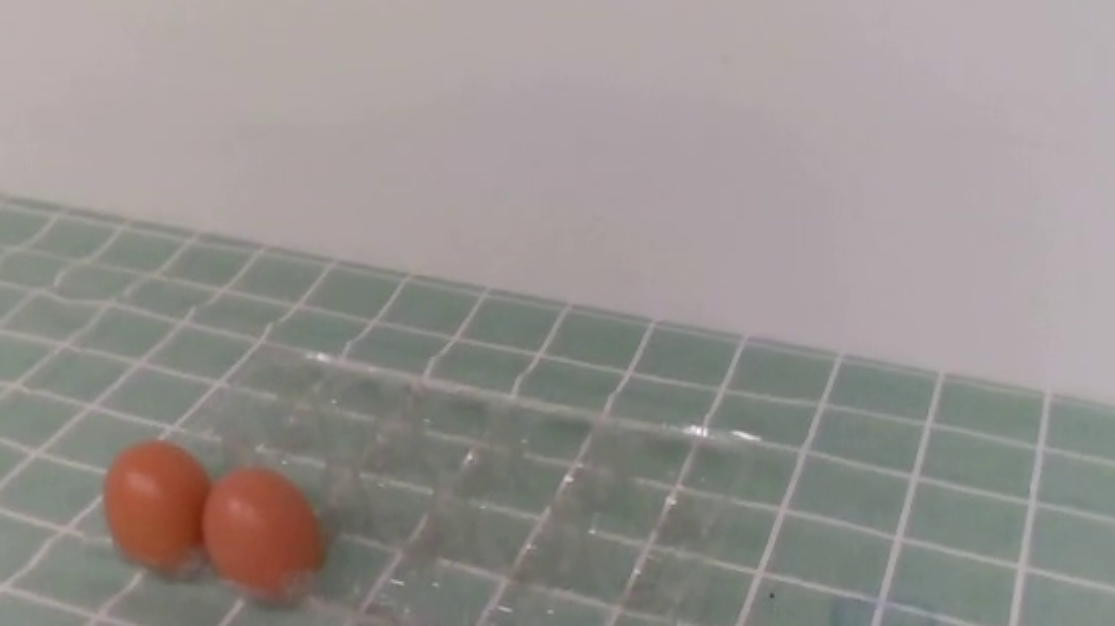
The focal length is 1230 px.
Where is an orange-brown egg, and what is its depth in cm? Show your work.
Pixel: (155, 483)
Edges: (146, 563), (162, 442)
Size in the image = √((162 - 146)² + (563 - 442)²) = 122 px
Actual size ≈ 4.8 cm
Depth = focal length · actual size / size in the image = 1230 · 4.8 / 122 = 48.4 cm
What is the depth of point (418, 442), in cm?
57.3
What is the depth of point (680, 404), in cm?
58.9
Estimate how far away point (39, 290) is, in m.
0.687
